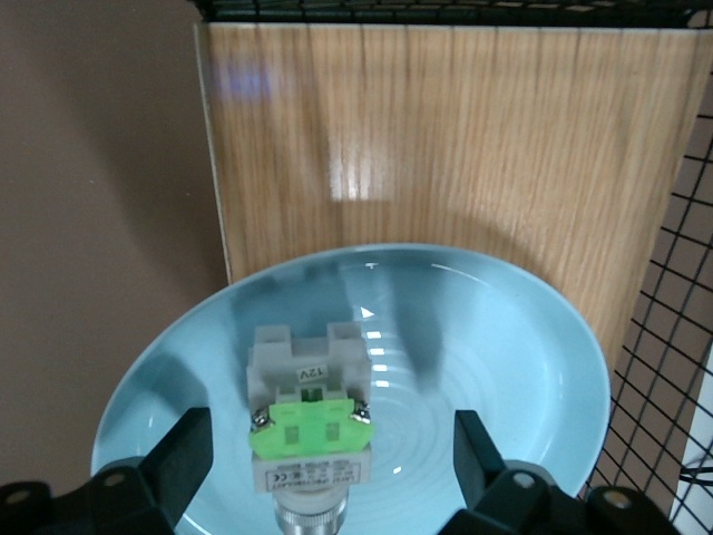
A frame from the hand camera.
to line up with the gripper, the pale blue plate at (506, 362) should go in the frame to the left.
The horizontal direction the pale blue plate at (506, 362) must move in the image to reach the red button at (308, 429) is left.
